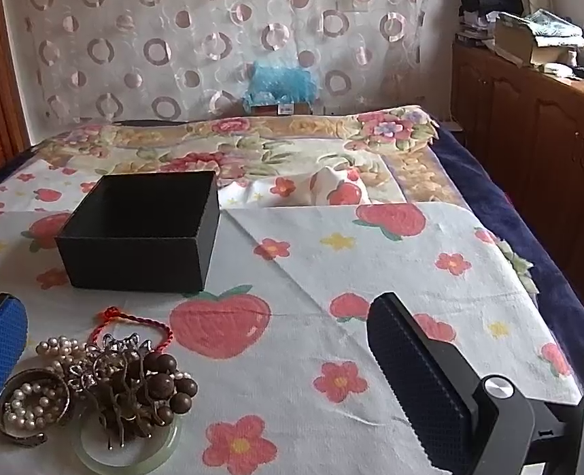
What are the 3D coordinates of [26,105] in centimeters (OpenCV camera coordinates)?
(-154.5, -75.9, 201.7)

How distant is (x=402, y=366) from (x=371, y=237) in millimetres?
332

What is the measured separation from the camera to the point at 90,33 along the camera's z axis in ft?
6.060

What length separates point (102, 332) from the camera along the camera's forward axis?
305mm

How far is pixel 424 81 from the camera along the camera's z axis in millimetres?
2121

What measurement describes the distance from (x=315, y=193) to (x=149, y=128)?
0.822 m

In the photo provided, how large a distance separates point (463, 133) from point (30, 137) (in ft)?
8.213

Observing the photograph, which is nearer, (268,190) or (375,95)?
(268,190)

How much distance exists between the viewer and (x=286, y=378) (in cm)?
27.9

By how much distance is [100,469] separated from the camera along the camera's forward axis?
0.205m

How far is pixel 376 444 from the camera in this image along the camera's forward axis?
0.235 metres

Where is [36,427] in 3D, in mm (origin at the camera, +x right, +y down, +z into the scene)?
(-160, 135, 221)

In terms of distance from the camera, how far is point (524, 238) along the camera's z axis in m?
0.882

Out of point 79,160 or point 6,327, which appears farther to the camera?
point 79,160

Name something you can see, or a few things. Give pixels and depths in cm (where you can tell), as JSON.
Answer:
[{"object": "red cord", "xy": [134, 325]}, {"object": "pale green jade bangle", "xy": [128, 450]}, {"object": "bed", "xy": [336, 144], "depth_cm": 135.1}]

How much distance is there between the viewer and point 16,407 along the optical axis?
226mm

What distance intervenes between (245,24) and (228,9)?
0.121 metres

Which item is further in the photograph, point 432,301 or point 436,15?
point 436,15
